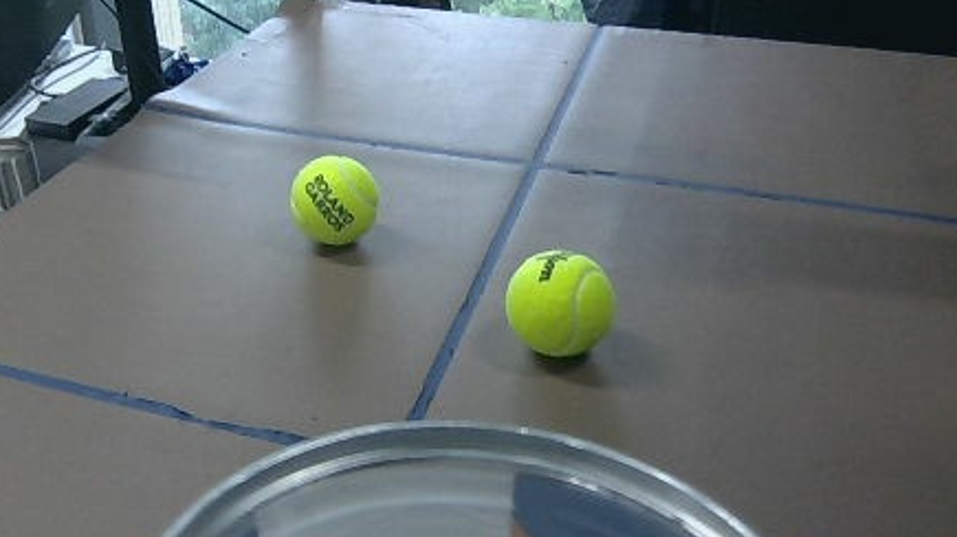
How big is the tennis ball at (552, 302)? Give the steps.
True span ≈ 7.2 cm
Edge pixels: (507, 302), (614, 302)
Span in pixels = 614 - 507 = 107 px
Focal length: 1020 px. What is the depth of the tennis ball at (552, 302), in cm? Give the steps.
Depth = focal length × true span / span in pixels = 1020 × 7.2 / 107 = 68.6 cm
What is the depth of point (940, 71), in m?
1.315
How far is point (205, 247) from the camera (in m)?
0.894
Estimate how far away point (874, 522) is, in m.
0.552
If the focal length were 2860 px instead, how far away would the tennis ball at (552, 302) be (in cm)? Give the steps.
Depth = focal length × true span / span in pixels = 2860 × 7.2 / 107 = 192.4 cm
